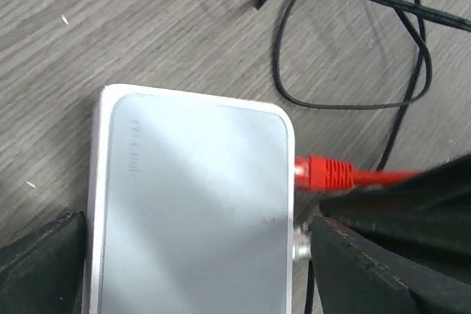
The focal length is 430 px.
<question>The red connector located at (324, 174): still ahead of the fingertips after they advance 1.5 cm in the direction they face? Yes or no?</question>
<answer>yes</answer>
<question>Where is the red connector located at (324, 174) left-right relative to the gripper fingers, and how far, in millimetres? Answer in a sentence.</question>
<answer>The left/right gap between the gripper fingers and the red connector located at (324, 174) measures 50 mm to the right.</answer>
